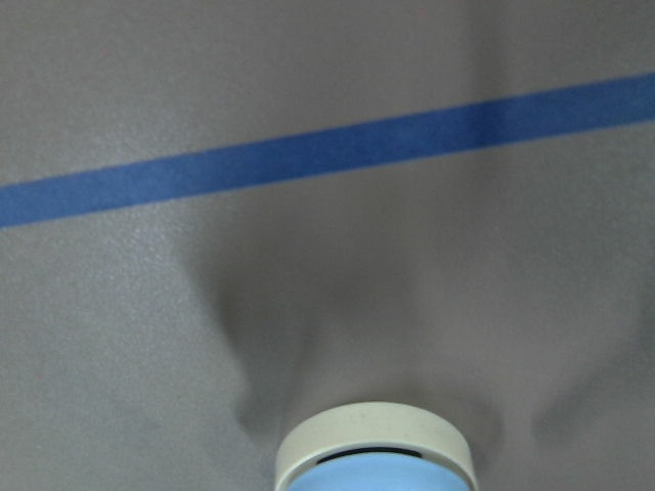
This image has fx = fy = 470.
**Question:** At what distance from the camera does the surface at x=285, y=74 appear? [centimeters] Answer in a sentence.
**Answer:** The picture puts the surface at x=285, y=74 at a depth of 10.1 centimeters.

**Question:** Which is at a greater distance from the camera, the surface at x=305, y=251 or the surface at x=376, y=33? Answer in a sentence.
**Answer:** Of the surface at x=305, y=251 and the surface at x=376, y=33, the one sitting further away is the surface at x=305, y=251.

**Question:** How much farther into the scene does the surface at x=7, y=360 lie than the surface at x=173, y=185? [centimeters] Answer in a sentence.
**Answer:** From the camera, the surface at x=7, y=360 is more distant than the surface at x=173, y=185 by 3.0 centimeters.

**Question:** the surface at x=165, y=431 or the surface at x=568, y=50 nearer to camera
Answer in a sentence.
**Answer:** For the surface at x=165, y=431 versus the surface at x=568, y=50, closer to the camera is the surface at x=568, y=50.

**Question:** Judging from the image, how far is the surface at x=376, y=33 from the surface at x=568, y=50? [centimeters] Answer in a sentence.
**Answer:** The surface at x=376, y=33 and the surface at x=568, y=50 sit about 4.0 centimeters from each other.

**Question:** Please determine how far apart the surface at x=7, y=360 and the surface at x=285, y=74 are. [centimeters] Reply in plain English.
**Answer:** Straight-line distance, the surface at x=7, y=360 to the surface at x=285, y=74: 12.2 centimeters.

